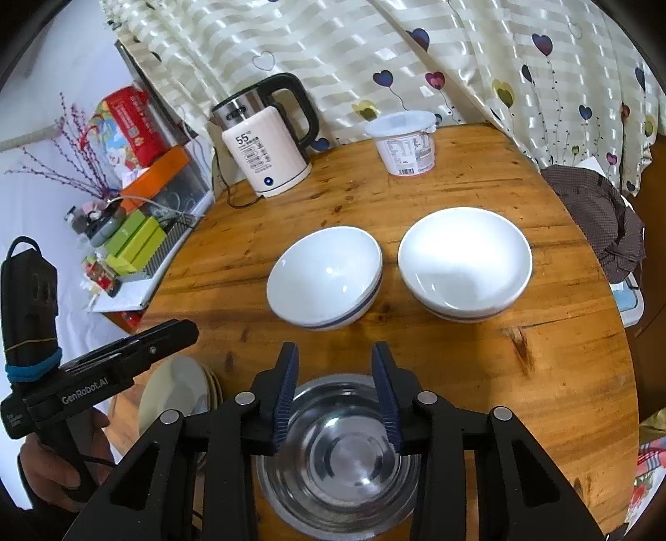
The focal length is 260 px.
farther one between the spot at (376, 353) and the round wooden table at (478, 354) - The round wooden table at (478, 354)
closest to lens, the lidded white tub at (406, 142) or the steel bowl at (339, 454) - The steel bowl
depth offset the spot at (333, 117) relative to the spot at (298, 299) - 0.269 m
distance camera to the spot at (196, 348) - 0.320 m
